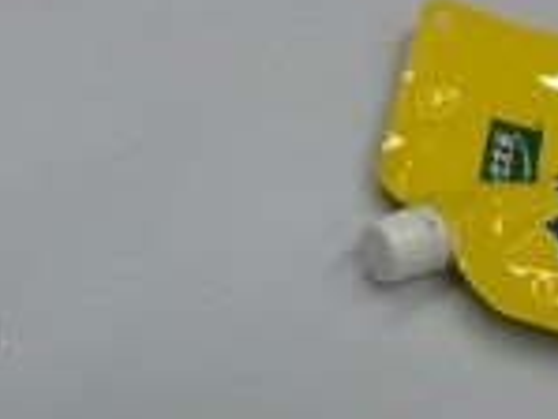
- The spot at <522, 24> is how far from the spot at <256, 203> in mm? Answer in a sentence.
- The estimated distance from the spot at <522, 24> to the spot at <256, 203> is 162mm.
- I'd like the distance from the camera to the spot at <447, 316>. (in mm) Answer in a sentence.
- Measured from the camera, the spot at <447, 316> is 246mm away.
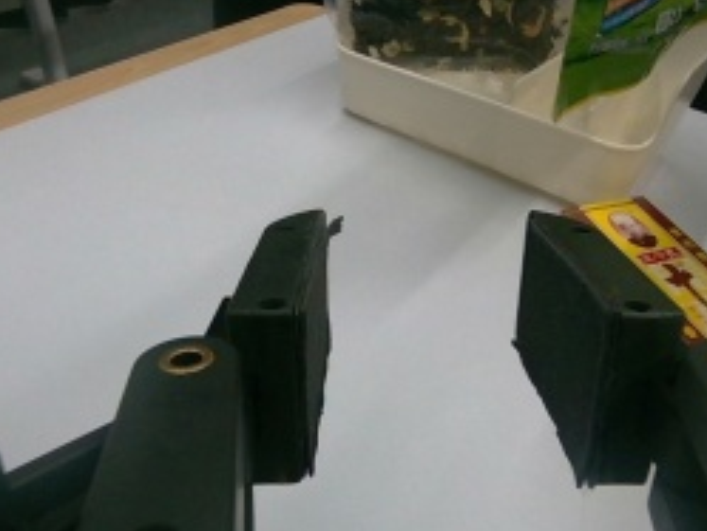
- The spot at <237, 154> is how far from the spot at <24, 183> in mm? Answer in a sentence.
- The estimated distance from the spot at <237, 154> to the spot at <24, 183> is 124mm.
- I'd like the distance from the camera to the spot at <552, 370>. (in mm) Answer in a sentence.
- Measured from the camera, the spot at <552, 370> is 96mm away.
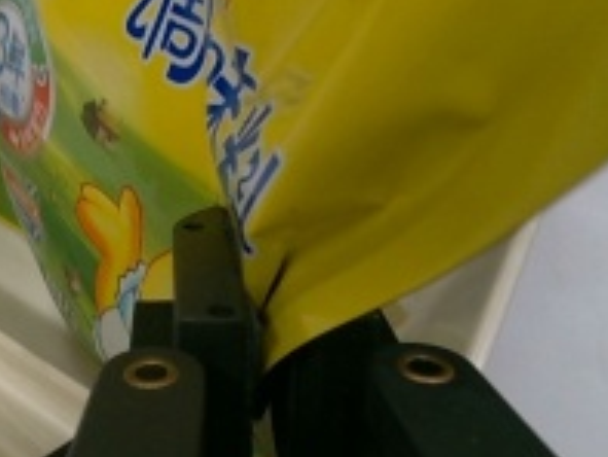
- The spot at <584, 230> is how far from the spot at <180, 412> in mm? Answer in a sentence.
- The estimated distance from the spot at <584, 230> to the spot at <180, 412> is 235mm.
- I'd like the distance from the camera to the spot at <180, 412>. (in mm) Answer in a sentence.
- Measured from the camera, the spot at <180, 412> is 62mm away.
